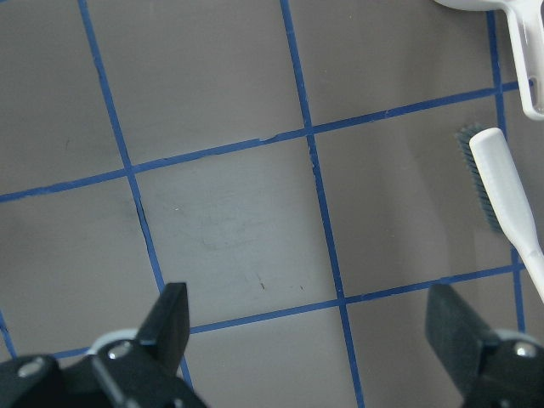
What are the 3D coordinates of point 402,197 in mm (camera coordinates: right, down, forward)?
(165, -7, 512)

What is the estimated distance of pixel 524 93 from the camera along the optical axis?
40.1cm

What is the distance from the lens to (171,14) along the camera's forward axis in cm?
47.2

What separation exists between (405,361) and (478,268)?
160 millimetres

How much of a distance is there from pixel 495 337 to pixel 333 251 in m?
0.409

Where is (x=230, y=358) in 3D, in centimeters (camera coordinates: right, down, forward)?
(-6.2, 21.3, 53.9)

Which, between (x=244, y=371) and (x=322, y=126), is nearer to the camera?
(x=322, y=126)

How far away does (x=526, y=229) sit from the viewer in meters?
0.455

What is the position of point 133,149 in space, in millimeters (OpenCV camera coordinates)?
(-182, -69, 500)

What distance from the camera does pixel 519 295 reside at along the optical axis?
0.523 m

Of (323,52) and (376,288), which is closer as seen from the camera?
(323,52)

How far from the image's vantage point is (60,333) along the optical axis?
1.768 ft

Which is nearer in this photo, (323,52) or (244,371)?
(323,52)

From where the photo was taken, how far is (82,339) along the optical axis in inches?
21.24

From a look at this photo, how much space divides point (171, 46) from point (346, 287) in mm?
380

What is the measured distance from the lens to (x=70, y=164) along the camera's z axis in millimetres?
504

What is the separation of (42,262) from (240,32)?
0.398 meters

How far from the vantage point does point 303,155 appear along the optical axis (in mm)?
503

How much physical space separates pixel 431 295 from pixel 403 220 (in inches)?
15.15

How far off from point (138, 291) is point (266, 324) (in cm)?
17.8

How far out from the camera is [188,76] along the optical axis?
0.485 metres
